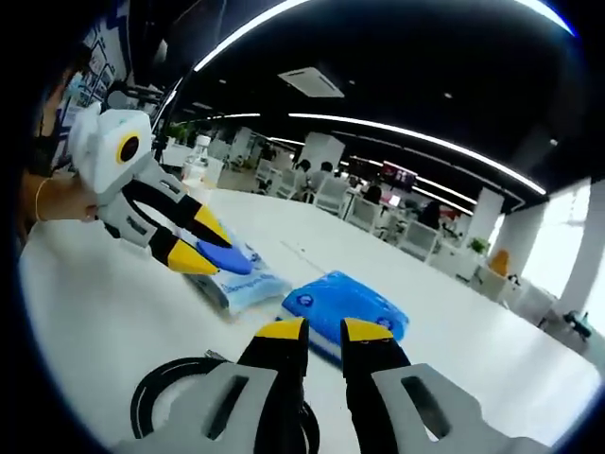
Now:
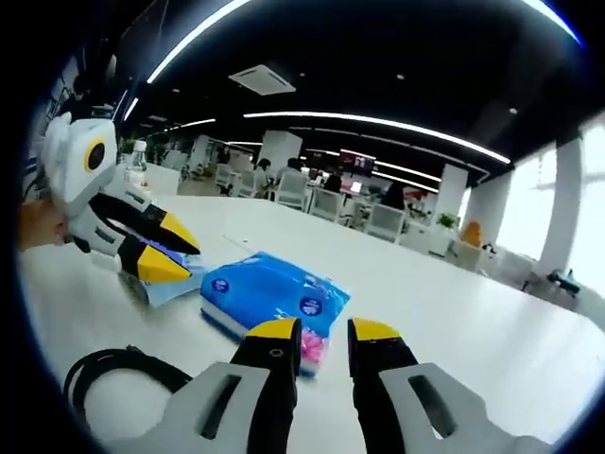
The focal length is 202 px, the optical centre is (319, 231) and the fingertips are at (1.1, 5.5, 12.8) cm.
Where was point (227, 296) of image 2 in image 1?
[310, 310]
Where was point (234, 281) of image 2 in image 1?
[318, 298]
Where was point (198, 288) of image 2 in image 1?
[272, 297]
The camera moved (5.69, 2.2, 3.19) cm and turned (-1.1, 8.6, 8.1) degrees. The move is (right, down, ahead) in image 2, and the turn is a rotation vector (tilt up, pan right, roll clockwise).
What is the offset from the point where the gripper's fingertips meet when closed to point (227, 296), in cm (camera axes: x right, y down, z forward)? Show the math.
In image 1: (310, 310)
Lens distortion: too large to triangulate
Depth ≈ 16.3 cm
Right of the camera ≈ -8.4 cm
Down from the camera ≈ 6.0 cm
Offset = (right, down, depth) − fingertips = (-8.4, 6.0, 16.3) − (1.1, 5.5, 12.8) = (-9.5, 0.5, 3.5) cm
Would the fingertips close on that exact spot? no
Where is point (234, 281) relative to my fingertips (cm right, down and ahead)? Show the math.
In image 1: (318, 298)
Lens distortion: too large to triangulate
Depth ≈ 17.1 cm
Right of the camera ≈ -7.8 cm
Down from the camera ≈ 4.7 cm
Offset = (right, down, depth) − fingertips = (-7.8, 4.7, 17.1) − (1.1, 5.5, 12.8) = (-8.9, -0.8, 4.3) cm
Would the fingertips close on that exact spot? no
